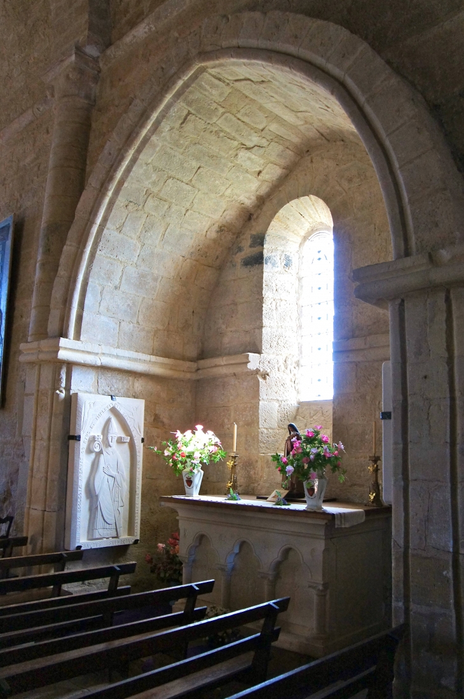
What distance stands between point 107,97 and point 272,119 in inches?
71.4

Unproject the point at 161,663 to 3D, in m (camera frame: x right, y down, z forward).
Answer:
(-0.50, 2.22, 4.25)

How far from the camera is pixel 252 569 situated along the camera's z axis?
4777mm

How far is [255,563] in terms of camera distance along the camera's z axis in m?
4.76

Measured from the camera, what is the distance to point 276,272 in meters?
6.45

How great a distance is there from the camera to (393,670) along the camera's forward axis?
9.82 ft

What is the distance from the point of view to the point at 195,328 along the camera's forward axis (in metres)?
6.94

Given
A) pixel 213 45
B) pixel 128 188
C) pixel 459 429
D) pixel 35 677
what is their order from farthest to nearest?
pixel 128 188 → pixel 213 45 → pixel 459 429 → pixel 35 677

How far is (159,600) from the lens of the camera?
348 centimetres

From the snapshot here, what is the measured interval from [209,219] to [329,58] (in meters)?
2.75

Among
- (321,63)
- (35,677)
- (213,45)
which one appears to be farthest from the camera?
(213,45)

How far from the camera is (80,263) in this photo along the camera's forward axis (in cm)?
580

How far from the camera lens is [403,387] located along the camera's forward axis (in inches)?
130

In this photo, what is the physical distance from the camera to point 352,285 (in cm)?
533

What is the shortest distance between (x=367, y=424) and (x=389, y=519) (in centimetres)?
78

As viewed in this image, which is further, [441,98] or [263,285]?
[263,285]

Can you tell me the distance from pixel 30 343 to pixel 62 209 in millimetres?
1396

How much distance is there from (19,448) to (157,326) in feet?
6.34

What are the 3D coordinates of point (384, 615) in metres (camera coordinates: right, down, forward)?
(1.15, 2.00, 4.53)

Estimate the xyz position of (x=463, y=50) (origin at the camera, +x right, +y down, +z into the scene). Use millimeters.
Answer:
(1337, -1722, 3459)

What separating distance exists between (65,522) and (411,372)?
3695 millimetres

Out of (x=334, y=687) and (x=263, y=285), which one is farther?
(x=263, y=285)

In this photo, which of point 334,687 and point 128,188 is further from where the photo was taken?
point 128,188
